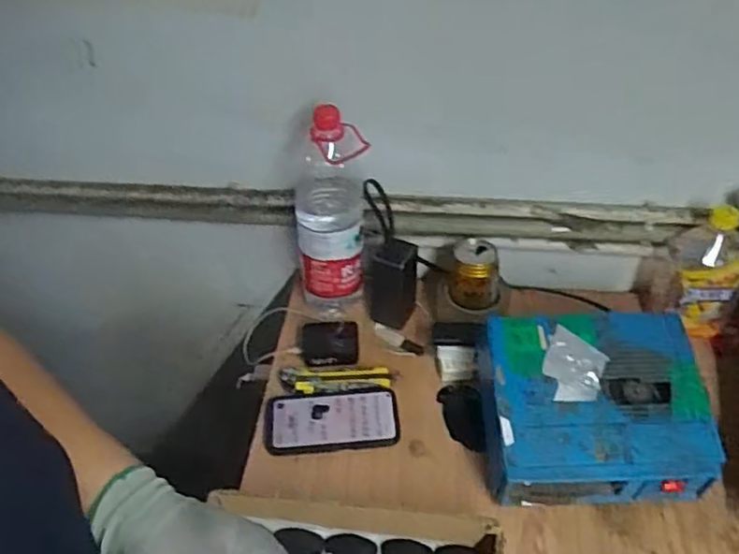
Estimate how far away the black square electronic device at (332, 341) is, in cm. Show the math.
Opposite edges: (297, 344), (359, 344)
True span across the view ≈ 8.5 cm
Span in the image = 359 − 297 = 62 px
Focal length ≈ 650 px
Depth = focal length × true span ÷ span in the image = 650 × 8.5 ÷ 62 = 89.1 cm
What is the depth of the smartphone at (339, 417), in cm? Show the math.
Opposite edges: (263, 427), (398, 415)
True span across the view ≈ 17.0 cm
Span in the image = √((398 − 263)² + (427 − 415)²) = 136 px
Depth = focal length × true span ÷ span in the image = 650 × 17.0 ÷ 136 = 81.2 cm
